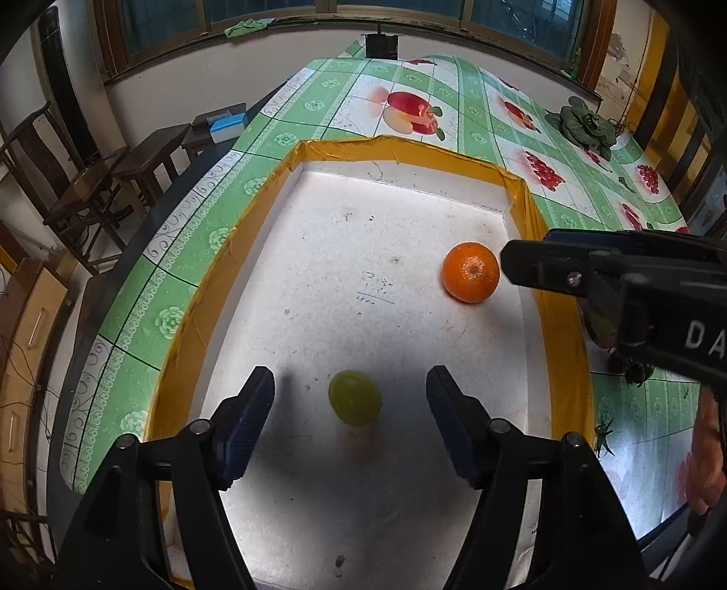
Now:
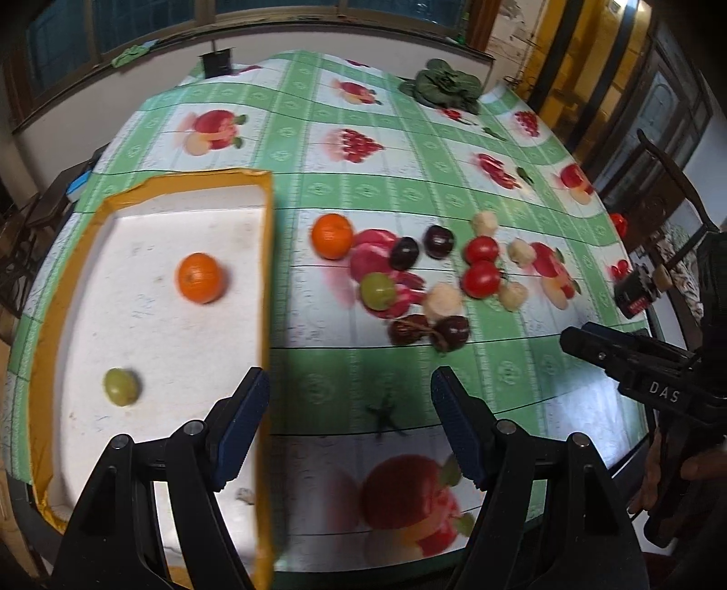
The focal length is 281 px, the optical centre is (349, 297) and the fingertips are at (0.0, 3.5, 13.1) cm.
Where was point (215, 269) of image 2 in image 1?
[495, 267]
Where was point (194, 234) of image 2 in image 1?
[429, 218]
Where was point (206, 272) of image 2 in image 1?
[488, 268]
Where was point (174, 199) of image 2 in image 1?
[401, 170]
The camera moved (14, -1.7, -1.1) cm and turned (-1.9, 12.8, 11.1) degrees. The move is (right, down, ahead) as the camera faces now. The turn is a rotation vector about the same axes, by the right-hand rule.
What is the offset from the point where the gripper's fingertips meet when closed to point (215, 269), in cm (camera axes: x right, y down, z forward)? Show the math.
Same point in image 1: (495, 267)
Lens distortion: too large to triangulate
Estimated depth ≈ 17.6 cm
Right of the camera ≈ -9.2 cm
Down from the camera ≈ -1.9 cm
From the fingertips = (right, down, depth) - fingertips = (-9.2, -1.9, 17.6) - (0.0, 3.5, 13.1) = (-9.2, -5.4, 4.5) cm
If I closed now, would that point be between the fingertips? no
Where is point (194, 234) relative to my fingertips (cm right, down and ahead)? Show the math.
Same point in image 1: (429, 218)
Lens distortion: too large to triangulate
Estimated depth ≈ 21.8 cm
Right of the camera ≈ -13.8 cm
Down from the camera ≈ -5.6 cm
From the fingertips = (right, down, depth) - fingertips = (-13.8, -5.6, 21.8) - (0.0, 3.5, 13.1) = (-13.8, -9.1, 8.7) cm
If I closed now, would that point be between the fingertips? no
